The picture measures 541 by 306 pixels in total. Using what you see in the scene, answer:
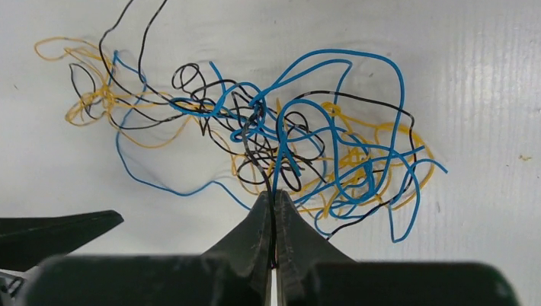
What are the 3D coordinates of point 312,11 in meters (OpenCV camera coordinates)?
(0.027, -0.095, 0.219)

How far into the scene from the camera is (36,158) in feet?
1.246

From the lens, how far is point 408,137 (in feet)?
0.711

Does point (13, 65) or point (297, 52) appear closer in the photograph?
point (297, 52)

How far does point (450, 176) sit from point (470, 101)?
0.164ft

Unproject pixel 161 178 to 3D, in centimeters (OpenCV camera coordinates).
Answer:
(-10.5, 2.4, 31.2)

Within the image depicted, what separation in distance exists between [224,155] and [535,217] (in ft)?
0.734

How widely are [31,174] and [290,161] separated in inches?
13.07

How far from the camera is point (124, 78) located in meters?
0.296

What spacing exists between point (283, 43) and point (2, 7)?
0.307m

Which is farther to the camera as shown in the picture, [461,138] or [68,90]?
[68,90]

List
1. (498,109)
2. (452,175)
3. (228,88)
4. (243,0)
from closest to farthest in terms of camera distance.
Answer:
(498,109) < (452,175) < (243,0) < (228,88)

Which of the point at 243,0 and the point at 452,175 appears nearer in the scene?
the point at 452,175

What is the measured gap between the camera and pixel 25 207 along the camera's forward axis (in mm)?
416

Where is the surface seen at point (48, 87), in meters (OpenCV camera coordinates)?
(-0.231, -0.068, 0.339)

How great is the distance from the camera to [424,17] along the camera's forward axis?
195mm

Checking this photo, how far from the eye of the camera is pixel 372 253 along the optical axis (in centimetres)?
25.0

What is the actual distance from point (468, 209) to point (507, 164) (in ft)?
0.122

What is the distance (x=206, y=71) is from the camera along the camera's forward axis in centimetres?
26.2

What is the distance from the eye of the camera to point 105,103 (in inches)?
12.32

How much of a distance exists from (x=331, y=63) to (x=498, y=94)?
0.103m

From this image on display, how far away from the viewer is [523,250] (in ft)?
0.685

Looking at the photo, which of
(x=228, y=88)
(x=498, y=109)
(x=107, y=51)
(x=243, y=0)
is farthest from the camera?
(x=107, y=51)
